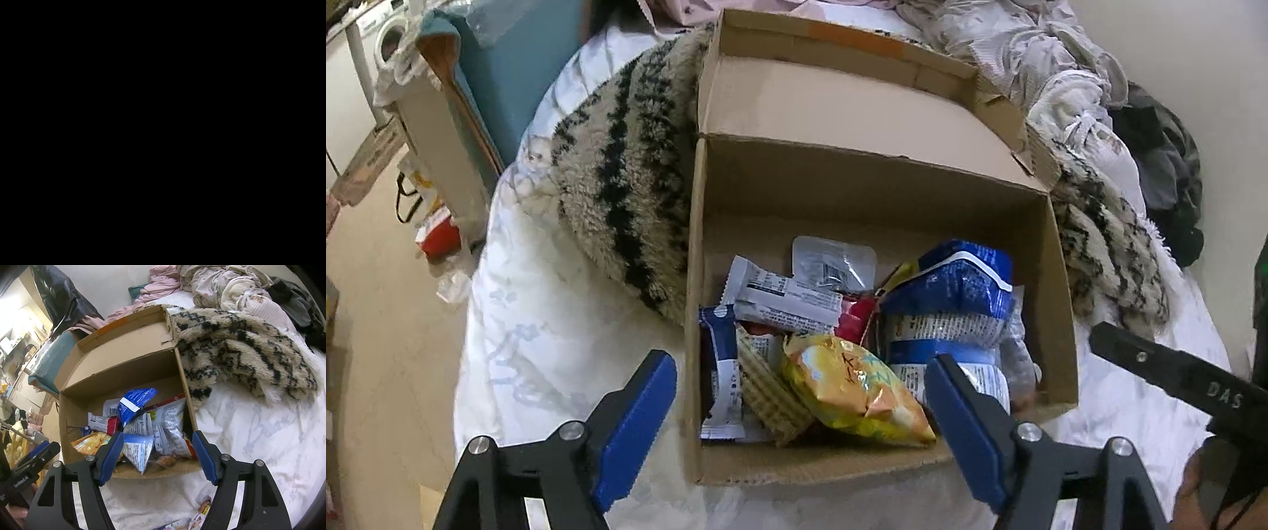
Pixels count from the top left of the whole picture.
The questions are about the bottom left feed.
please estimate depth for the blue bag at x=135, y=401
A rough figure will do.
19 cm
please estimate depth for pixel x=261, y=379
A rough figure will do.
17 cm
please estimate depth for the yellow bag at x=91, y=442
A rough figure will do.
22 cm
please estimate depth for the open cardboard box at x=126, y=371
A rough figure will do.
22 cm
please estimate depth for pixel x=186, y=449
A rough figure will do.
18 cm
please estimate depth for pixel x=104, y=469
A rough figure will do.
7 cm
